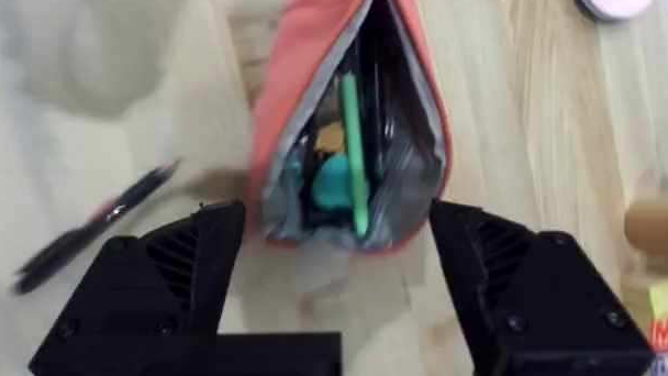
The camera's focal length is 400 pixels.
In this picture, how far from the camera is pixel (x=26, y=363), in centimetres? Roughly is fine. 29 cm
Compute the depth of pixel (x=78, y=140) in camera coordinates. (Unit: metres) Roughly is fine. 0.29 m
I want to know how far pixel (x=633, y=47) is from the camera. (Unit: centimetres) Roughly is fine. 37 cm
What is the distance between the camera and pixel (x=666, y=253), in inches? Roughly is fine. 14 in
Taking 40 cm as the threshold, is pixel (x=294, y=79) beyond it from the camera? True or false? false
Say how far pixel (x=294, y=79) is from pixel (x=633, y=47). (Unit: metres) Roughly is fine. 0.34 m
